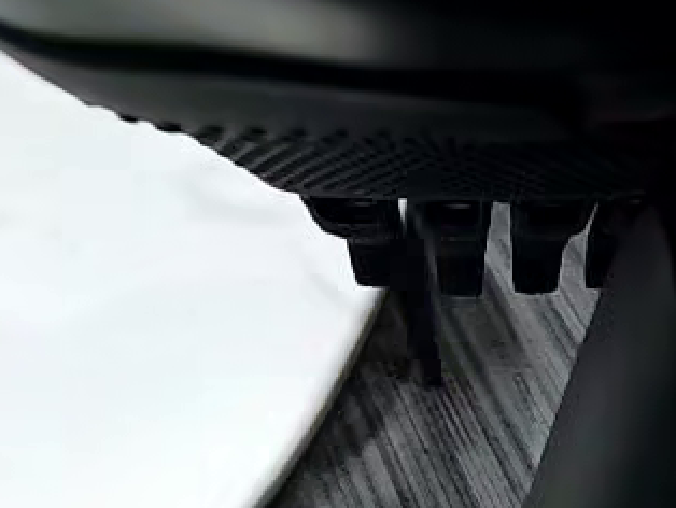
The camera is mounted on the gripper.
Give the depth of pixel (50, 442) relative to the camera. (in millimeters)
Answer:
287 millimeters
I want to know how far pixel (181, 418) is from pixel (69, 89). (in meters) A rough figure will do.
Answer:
0.23 meters
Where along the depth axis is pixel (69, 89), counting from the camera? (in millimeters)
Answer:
72 millimeters
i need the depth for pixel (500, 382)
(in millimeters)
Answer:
691 millimeters
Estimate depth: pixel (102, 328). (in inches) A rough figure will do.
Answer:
12 inches
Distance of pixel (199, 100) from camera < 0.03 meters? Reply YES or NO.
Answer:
NO
